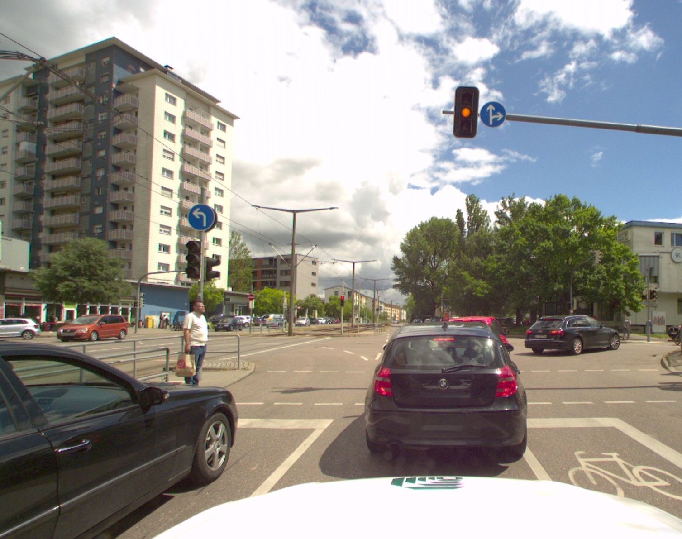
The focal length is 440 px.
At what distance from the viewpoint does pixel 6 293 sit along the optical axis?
51.9 m

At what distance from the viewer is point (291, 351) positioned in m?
19.2

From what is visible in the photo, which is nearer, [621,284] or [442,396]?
[442,396]

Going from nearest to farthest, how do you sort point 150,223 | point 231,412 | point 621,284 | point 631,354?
point 231,412 → point 631,354 → point 621,284 → point 150,223

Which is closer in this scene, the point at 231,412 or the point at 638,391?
the point at 231,412

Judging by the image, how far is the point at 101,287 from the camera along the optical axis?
48.8m

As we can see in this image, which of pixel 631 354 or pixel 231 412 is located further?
pixel 631 354

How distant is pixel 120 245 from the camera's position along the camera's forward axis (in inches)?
2822

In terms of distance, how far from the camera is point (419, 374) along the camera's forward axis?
13.5 feet

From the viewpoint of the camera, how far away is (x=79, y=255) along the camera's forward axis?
4820 cm

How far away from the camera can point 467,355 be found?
4.55 m

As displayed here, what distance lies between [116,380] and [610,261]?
37.8 metres

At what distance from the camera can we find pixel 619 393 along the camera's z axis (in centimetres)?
703

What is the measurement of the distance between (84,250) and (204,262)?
2673 centimetres

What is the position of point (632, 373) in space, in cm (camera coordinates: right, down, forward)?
(705, 244, 936)

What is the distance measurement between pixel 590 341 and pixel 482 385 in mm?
13768

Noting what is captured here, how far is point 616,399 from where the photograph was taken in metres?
6.54

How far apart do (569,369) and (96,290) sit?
155 ft

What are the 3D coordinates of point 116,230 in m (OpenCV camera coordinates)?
(-31.59, -5.21, 72.24)

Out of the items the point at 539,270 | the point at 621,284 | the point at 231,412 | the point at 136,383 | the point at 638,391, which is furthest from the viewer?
the point at 539,270

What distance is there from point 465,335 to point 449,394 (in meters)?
0.60

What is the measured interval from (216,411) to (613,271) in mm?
36463

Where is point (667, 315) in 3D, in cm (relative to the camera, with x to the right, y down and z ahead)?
(3202, 422, 3775)
